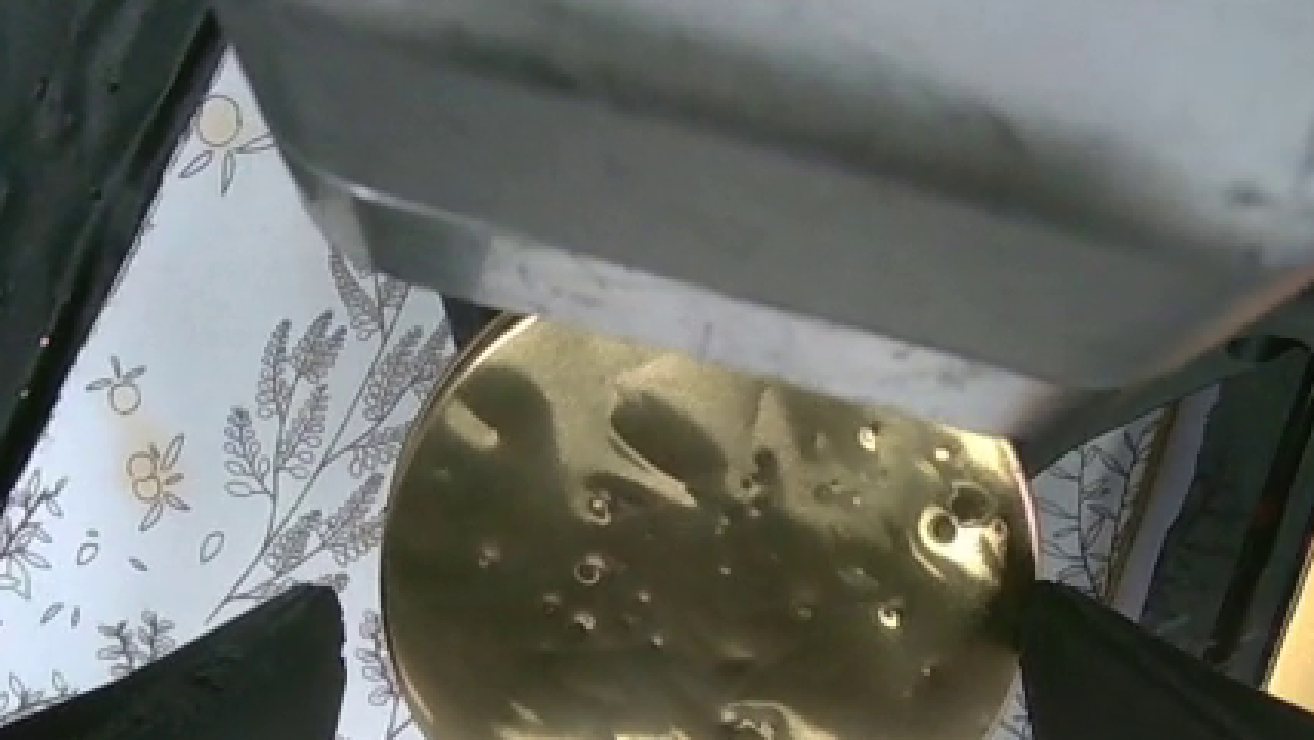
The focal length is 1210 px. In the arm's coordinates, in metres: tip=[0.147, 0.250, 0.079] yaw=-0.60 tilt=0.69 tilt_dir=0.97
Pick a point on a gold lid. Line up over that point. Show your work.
Gold lid: pixel (701, 597)
Spot straight below the gripper: (680, 613)
Offset right in the picture ≈ 0.002 m
Offset up in the picture ≈ 0.002 m
Picture right, in the arm's axes = (cos(yaw), sin(yaw)) = (cos(-0.60), sin(-0.60)) = (0.825, -0.565)
Picture up, in the arm's axes = (-sin(yaw), cos(yaw)) = (0.565, 0.825)
Move = offset right × picture right + offset up × picture up = 0.002 × (0.825, -0.565) + 0.002 × (0.565, 0.825) = (0.003, 0.001) m
Target = tip + move = (0.147, 0.250) + (0.003, 0.001) = (0.150, 0.251) m
Length of the move = √(0.003² + 0.001²) = 0.003 m
Lined up already (within 0.02 m)? 0.003 < 0.02, so yes
